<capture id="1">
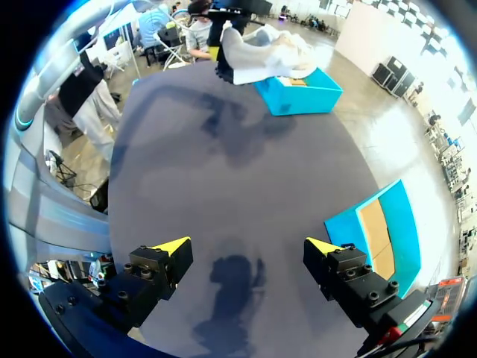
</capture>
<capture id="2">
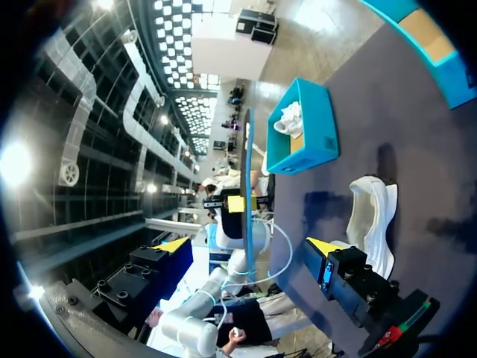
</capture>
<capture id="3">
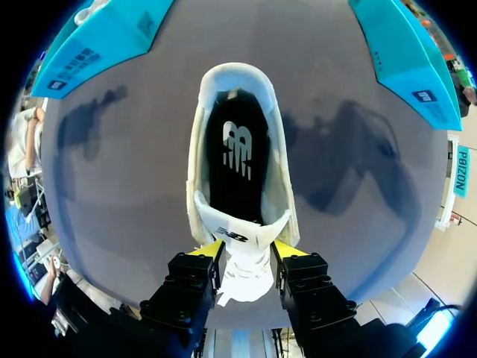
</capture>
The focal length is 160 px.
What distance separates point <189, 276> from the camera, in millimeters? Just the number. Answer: 73
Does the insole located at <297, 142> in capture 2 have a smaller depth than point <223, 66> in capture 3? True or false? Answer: false
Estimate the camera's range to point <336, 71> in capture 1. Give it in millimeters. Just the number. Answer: 2562
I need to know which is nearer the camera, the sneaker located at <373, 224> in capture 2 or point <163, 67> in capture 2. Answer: sneaker located at <373, 224> in capture 2
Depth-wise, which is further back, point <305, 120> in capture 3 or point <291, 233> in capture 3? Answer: point <305, 120> in capture 3
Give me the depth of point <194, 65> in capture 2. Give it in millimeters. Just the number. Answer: 4633
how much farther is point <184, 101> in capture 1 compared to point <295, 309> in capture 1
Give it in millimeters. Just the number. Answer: 236
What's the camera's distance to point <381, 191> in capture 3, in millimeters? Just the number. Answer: 224
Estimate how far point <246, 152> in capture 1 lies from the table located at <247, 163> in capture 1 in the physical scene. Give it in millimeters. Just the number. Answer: 39
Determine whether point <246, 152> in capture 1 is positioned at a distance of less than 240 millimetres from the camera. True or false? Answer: false
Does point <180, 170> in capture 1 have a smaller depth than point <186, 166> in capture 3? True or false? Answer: false
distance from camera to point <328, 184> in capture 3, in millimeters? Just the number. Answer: 212
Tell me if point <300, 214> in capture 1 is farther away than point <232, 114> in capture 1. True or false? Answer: false
